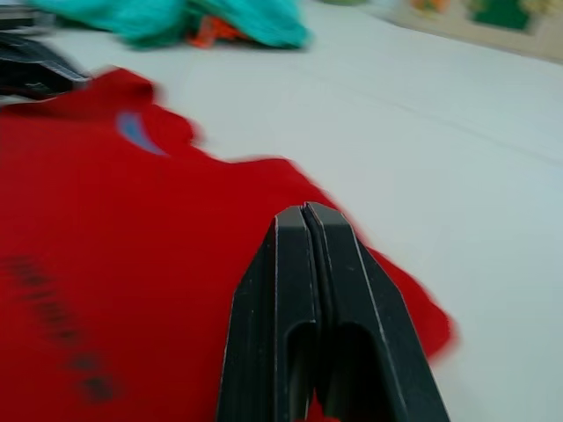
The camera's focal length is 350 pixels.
camera-to-surface at 175,157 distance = 18.2cm
the surface at 122,134 camera distance = 19.3cm
distance from the surface at 541,56 to the surface at 480,36 = 7.4cm
depth reading for the surface at 355,275 = 6.3cm
the surface at 541,56 observed depth = 40.3cm
viewer distance to the surface at 144,87 = 23.9cm
sensor-to-surface at 336,397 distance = 6.2cm
camera-to-surface at 480,36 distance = 43.5cm
